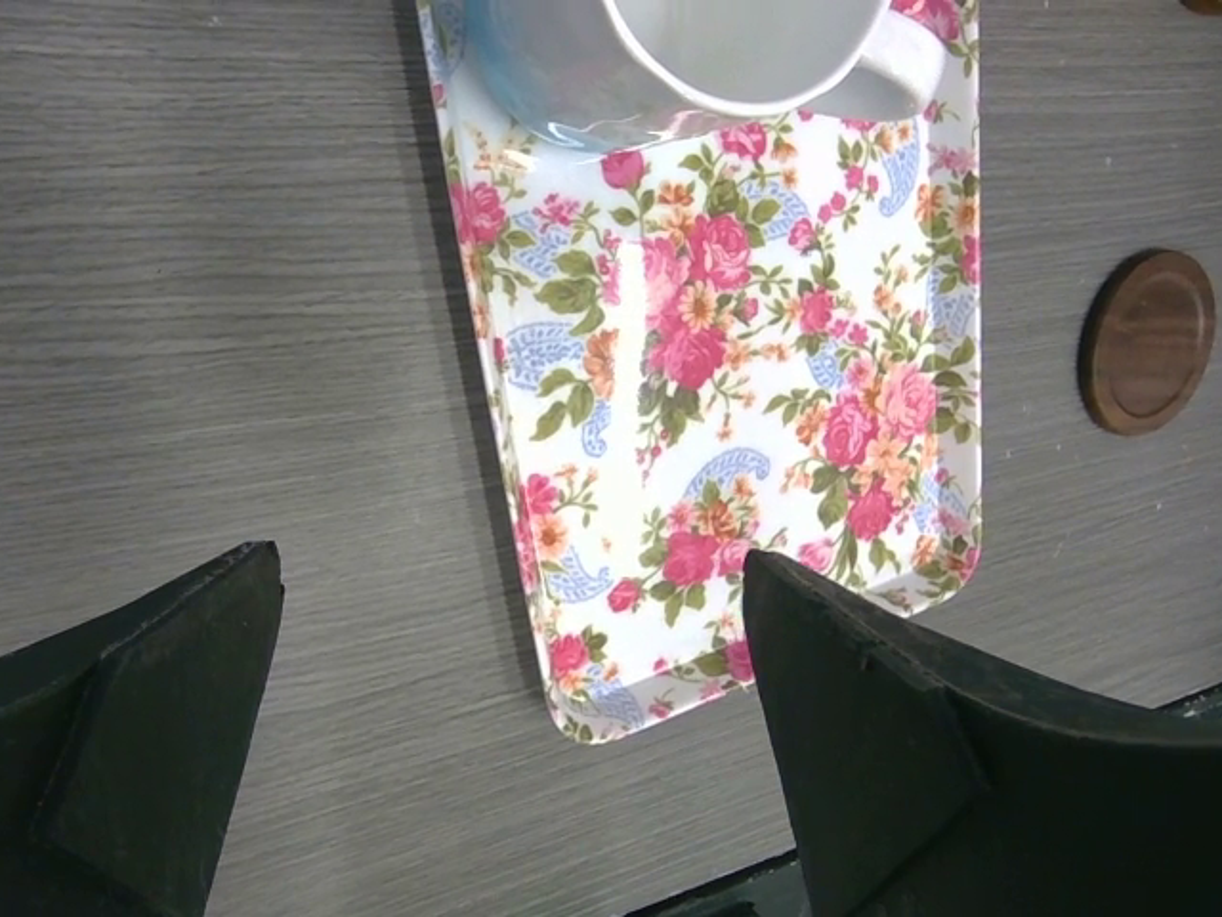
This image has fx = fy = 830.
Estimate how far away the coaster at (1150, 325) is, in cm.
39.1
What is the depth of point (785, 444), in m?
0.33
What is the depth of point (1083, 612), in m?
0.43
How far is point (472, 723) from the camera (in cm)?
30.6
